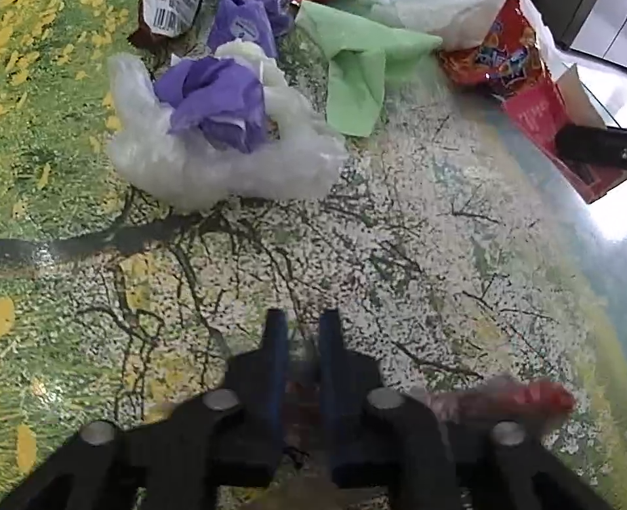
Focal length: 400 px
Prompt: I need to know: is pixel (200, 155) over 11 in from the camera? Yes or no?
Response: No.

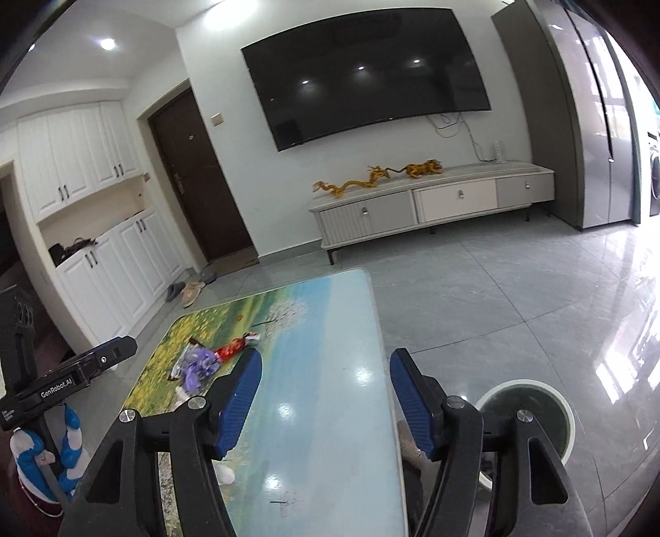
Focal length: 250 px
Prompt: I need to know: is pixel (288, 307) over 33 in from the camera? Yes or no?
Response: No.

